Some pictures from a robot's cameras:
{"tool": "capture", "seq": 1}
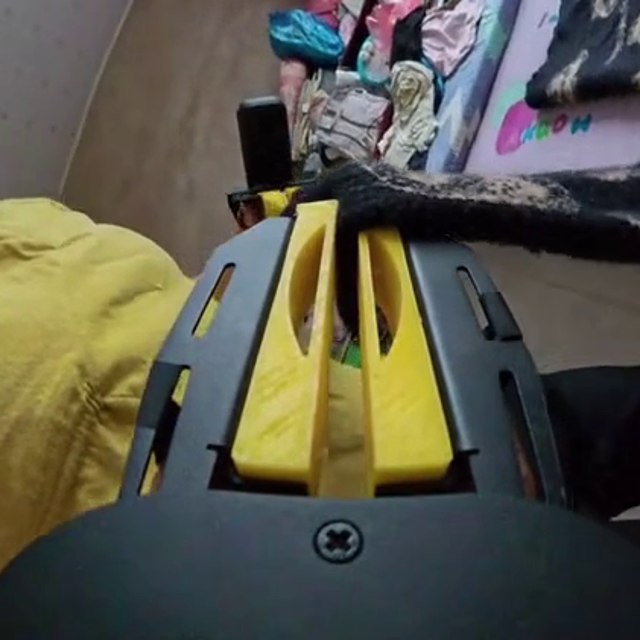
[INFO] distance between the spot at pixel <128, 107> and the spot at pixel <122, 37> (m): 0.69
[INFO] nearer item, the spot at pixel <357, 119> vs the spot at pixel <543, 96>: spot at pixel <543, 96>
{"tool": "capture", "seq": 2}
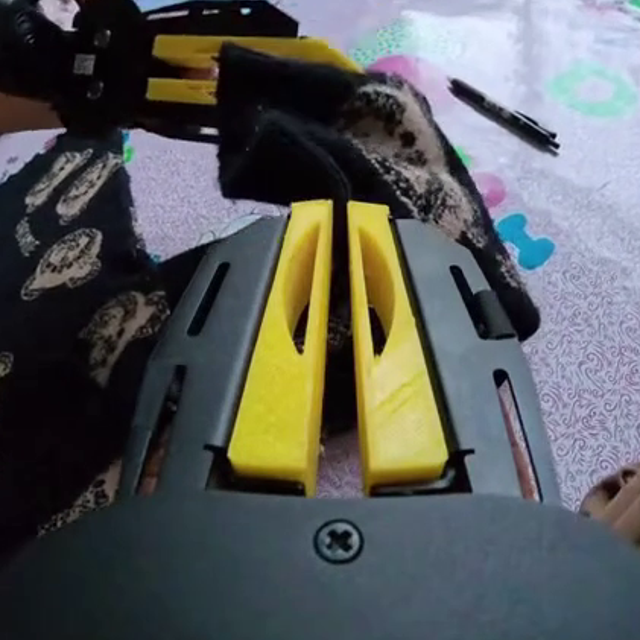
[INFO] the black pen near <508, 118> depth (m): 0.38
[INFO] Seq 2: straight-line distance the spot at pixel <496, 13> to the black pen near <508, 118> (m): 0.26
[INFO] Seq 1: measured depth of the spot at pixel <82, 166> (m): 3.35
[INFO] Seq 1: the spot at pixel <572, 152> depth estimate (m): 0.58
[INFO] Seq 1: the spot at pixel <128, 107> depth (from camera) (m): 3.22
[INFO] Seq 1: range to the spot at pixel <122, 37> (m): 3.05
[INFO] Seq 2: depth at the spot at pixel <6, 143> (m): 0.78
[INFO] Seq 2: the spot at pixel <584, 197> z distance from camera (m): 0.32
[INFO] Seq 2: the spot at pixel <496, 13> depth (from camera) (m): 0.48
